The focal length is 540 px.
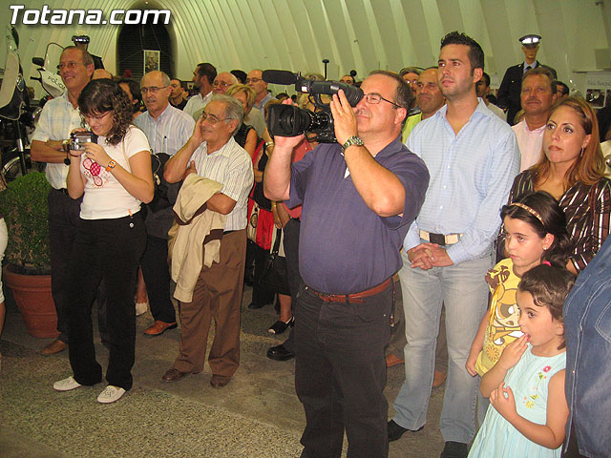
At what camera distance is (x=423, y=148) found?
3.14 m

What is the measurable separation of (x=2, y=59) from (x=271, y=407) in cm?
1895

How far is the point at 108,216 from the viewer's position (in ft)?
11.2

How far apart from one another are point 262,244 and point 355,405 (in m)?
2.42

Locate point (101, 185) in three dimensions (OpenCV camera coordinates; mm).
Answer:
(-1293, -275, 3438)

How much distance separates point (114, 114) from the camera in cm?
344

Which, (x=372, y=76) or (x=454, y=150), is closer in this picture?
(x=372, y=76)

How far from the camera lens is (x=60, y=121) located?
416 centimetres

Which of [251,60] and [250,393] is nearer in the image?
[250,393]

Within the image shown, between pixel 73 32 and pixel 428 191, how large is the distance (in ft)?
88.0

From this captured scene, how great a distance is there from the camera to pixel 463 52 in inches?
118

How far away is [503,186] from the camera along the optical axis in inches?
115

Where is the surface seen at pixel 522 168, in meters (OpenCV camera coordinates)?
(1.62, -0.45, 4.05)

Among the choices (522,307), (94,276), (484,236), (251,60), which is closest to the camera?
(522,307)

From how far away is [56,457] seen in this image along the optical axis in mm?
2971

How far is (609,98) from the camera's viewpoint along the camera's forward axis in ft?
31.4

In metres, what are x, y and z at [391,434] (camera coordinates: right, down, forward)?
(0.51, 1.22, 3.21)

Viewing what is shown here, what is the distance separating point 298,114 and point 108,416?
230cm

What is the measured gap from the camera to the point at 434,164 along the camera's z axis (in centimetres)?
307

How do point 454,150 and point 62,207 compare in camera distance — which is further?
point 62,207

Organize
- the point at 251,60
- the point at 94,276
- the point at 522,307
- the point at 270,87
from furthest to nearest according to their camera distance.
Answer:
1. the point at 251,60
2. the point at 270,87
3. the point at 94,276
4. the point at 522,307

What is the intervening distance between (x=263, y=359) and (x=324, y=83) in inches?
105

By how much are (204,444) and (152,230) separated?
1950 mm
